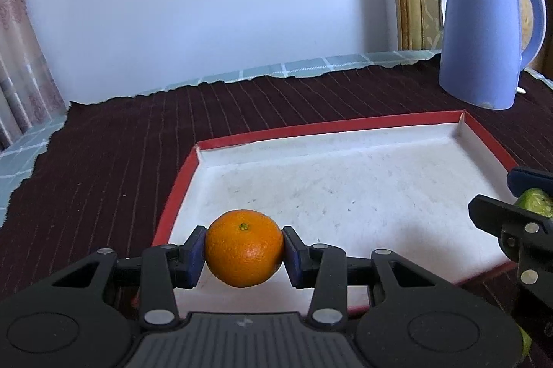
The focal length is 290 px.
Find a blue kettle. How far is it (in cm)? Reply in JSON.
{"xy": [471, 31], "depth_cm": 27.6}
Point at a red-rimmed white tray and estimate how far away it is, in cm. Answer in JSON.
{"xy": [360, 186], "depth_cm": 24.4}
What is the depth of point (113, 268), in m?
0.082
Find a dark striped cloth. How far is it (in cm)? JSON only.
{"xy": [98, 188], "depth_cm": 32.9}
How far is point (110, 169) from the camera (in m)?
0.357
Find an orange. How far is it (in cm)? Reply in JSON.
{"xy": [243, 243], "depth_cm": 11.8}
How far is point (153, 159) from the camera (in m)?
0.356
